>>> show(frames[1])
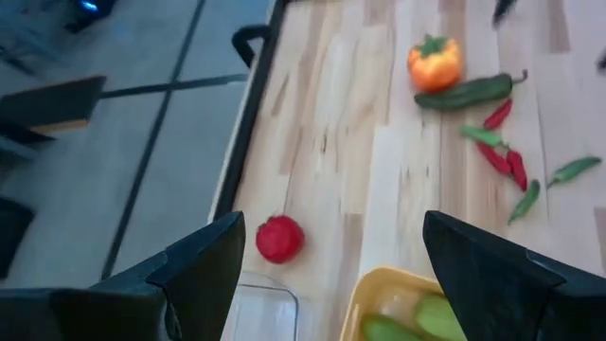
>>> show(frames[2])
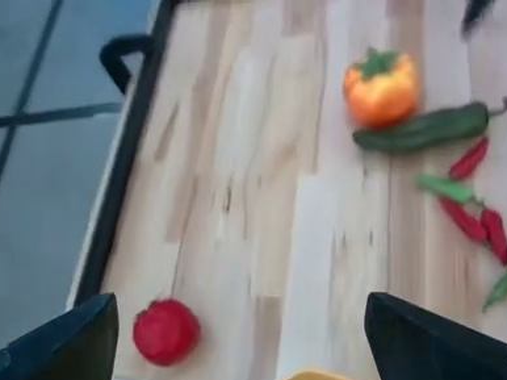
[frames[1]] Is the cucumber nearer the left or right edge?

Right.

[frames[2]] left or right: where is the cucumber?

Right.

